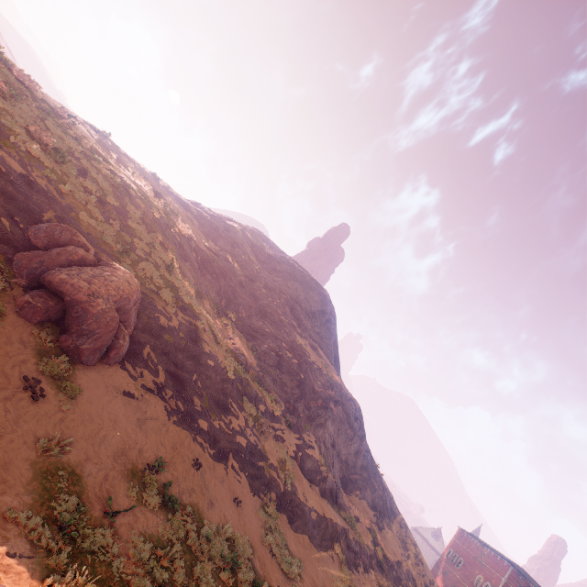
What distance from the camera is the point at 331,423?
28.1 m

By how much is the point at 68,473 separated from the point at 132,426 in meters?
3.34

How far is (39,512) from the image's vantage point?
5.66 meters

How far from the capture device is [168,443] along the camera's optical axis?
1138 cm

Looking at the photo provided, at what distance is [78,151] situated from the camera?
57.5 ft

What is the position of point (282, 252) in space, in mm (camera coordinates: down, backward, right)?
(-9065, -65188, -2343)

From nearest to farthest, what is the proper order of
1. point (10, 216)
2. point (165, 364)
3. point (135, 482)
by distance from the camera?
point (135, 482) < point (10, 216) < point (165, 364)

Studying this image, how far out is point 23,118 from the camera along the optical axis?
14.6 meters

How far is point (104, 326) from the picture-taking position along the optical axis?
1040 cm

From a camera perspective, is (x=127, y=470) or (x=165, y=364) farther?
(x=165, y=364)

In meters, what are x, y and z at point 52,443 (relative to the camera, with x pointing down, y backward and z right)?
(3.63, -7.11, -5.83)

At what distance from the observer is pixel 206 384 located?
51.8 feet

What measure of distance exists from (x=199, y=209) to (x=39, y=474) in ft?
119

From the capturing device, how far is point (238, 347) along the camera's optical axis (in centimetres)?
2312

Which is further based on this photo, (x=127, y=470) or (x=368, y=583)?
(x=368, y=583)

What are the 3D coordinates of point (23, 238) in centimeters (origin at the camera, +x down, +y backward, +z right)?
(-197, -1059, -975)

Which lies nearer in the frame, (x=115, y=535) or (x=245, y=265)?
(x=115, y=535)

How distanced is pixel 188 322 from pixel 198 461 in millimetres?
7467

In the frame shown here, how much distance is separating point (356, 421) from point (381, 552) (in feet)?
37.7

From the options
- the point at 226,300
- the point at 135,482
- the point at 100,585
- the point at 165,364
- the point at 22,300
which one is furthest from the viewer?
the point at 226,300

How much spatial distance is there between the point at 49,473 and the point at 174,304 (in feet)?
34.0

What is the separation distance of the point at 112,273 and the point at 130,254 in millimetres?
4173

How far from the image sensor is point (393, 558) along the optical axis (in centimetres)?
2605
